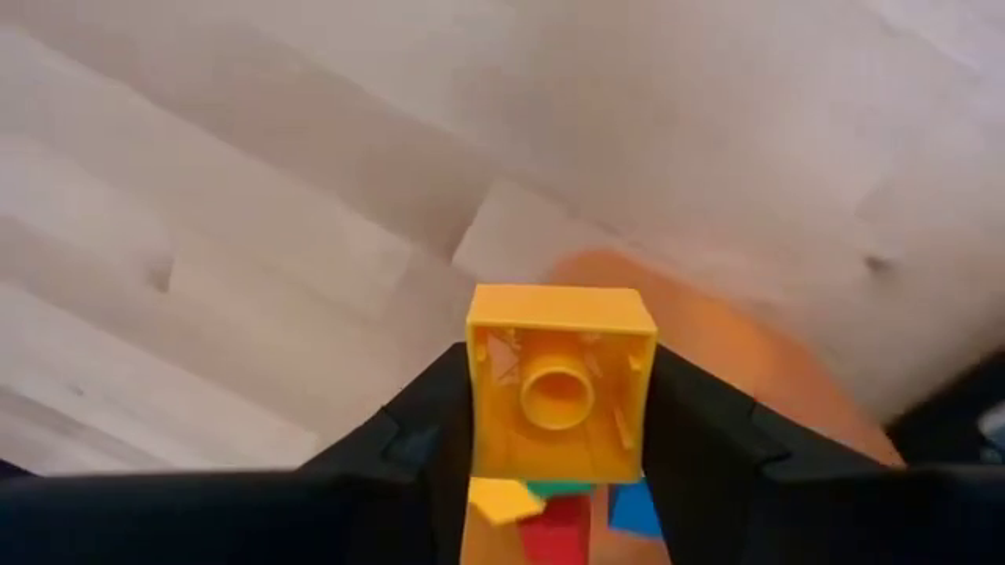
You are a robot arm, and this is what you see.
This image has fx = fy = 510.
Planning a pinch grasp on the small yellow block at 559,338: how wide is it (mm)? Format: JSON
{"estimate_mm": 30}
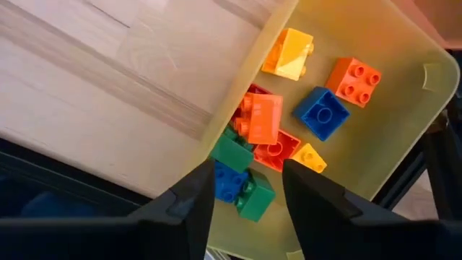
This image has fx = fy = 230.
Planning a pinch grasp on the orange block at 354,80: how wide is it (mm)? Format: JSON
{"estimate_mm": 35}
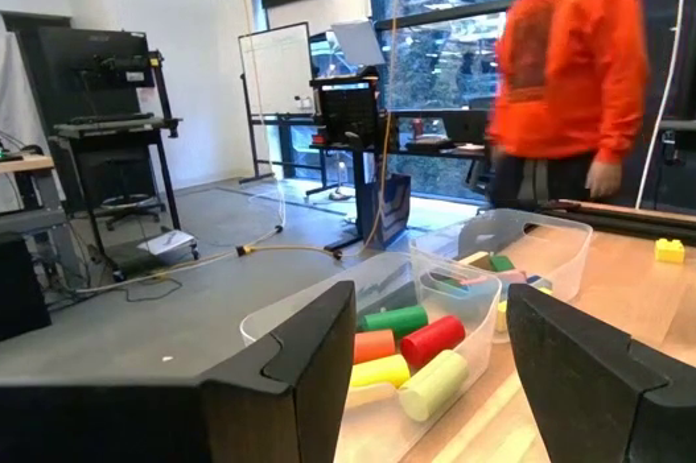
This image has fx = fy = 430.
Planning a pinch grasp on the yellow block at 436,383: how wide is it (mm)? Format: JSON
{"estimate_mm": 31}
